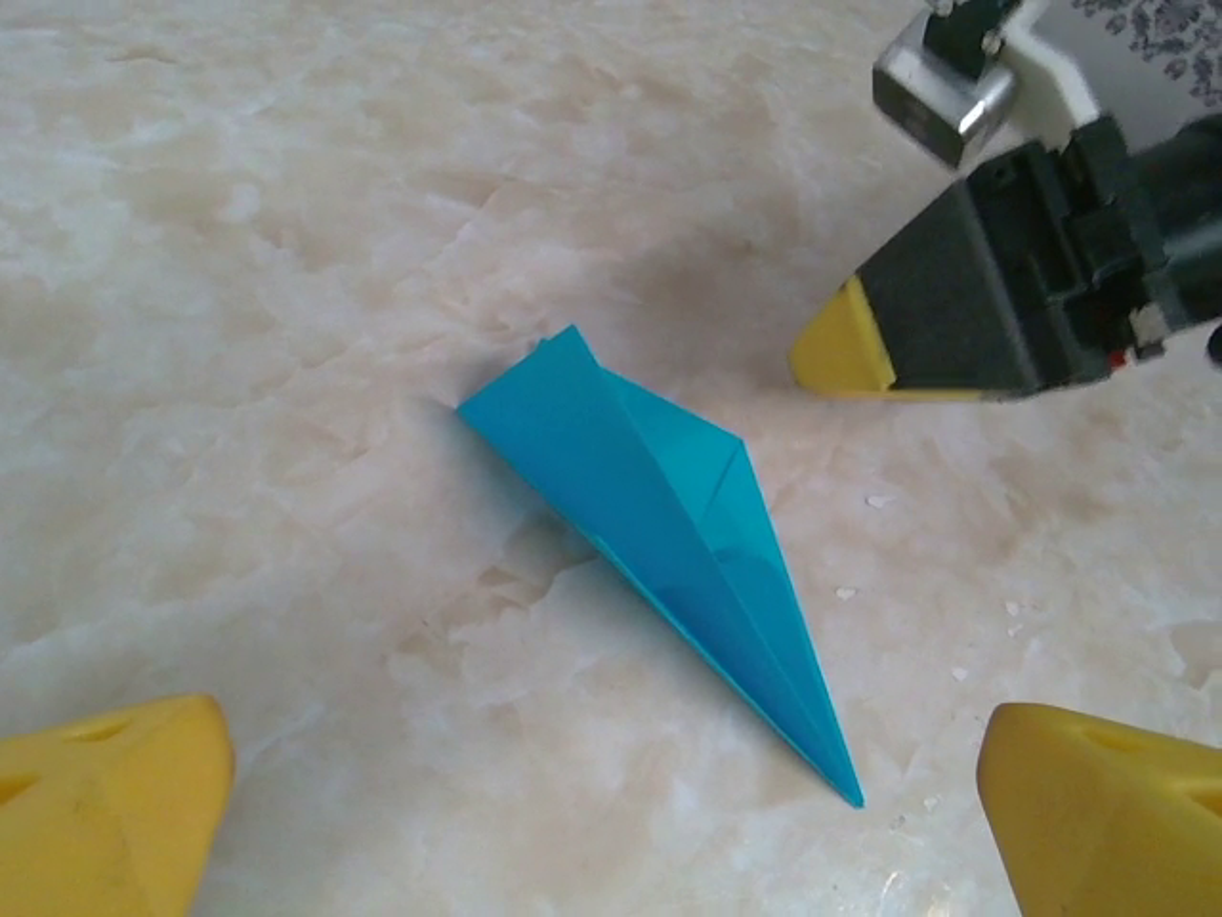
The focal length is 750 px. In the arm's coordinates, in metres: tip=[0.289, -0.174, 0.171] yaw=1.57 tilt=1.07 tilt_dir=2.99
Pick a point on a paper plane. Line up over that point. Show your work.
Paper plane: pixel (650, 537)
Where the gripper would land: (456, 868)
Gap right in the picture ~ 0.048 m
Gap up in the picture ~ 0.095 m
Picture right, in the arm's axes = (cos(yaw), sin(yaw)) = (cos(1.57), sin(1.57)) = (0.001, 1.000)
Picture up, in the arm's axes = (-sin(yaw), cos(yaw)) = (-1.000, 0.001)
Move = gap right * picture right + gap up * picture up = 0.048 * (0.001, 1.000) + 0.095 * (-1.000, 0.001) = (-0.095, 0.048) m
New position = tip + move = (0.289, -0.174) + (-0.095, 0.048) = (0.194, -0.126) m
Length of the move = sqrt((-0.095)**2 + 0.048**2) = 0.106 m
Lined up before the move (within 0.02 m)? 0.106 >= 0.02, so no
